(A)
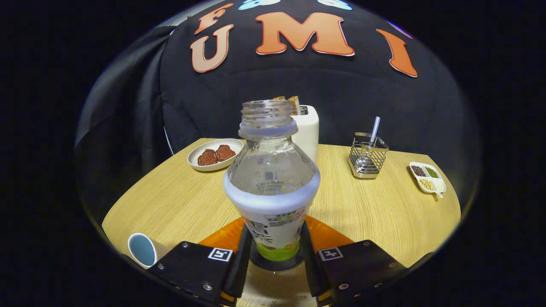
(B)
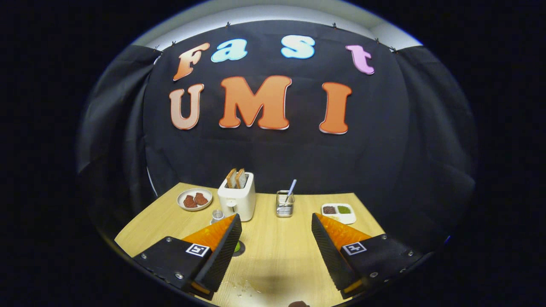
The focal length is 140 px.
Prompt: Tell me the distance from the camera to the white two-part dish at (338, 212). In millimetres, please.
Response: 524

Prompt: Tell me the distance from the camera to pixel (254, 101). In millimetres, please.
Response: 609

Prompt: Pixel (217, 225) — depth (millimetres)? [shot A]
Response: 206

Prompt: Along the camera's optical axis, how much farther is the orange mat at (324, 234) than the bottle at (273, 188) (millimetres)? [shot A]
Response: 26

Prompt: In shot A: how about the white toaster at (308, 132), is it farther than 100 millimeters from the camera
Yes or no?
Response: Yes.

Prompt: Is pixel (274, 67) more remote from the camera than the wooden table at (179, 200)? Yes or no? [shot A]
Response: Yes.

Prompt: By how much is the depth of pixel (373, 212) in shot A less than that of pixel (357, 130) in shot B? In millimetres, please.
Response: 416

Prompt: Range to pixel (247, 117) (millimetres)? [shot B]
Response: 636

